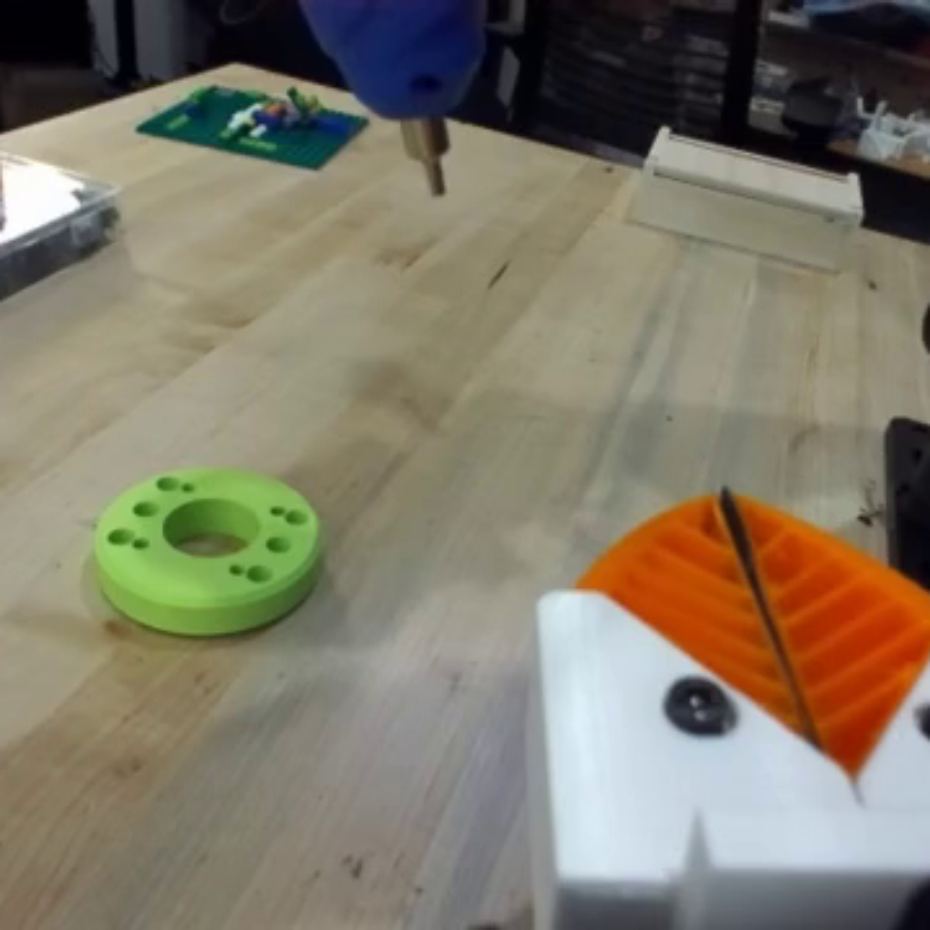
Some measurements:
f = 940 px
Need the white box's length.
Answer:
roughly 19.3 cm
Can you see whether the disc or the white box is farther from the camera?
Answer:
the white box
